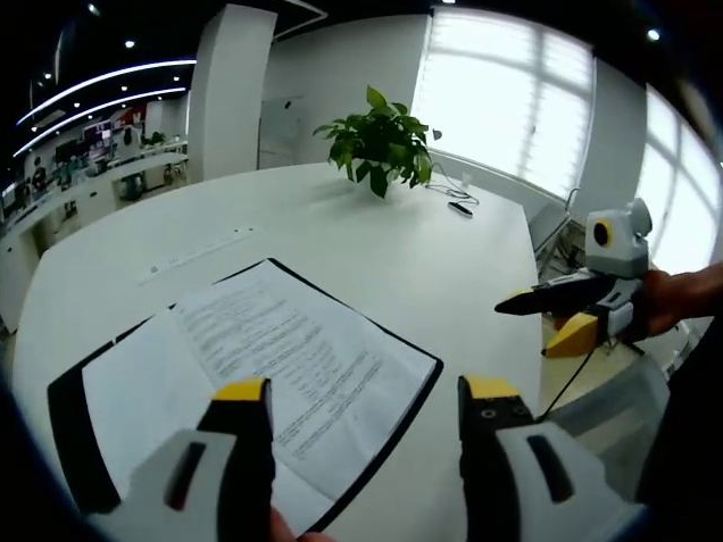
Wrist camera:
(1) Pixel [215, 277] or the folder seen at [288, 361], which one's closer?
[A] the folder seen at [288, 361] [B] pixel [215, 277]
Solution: [A]
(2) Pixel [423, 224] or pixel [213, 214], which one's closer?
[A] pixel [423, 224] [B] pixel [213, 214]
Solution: [B]
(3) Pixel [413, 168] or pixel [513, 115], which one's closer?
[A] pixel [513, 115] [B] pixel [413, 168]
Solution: [B]
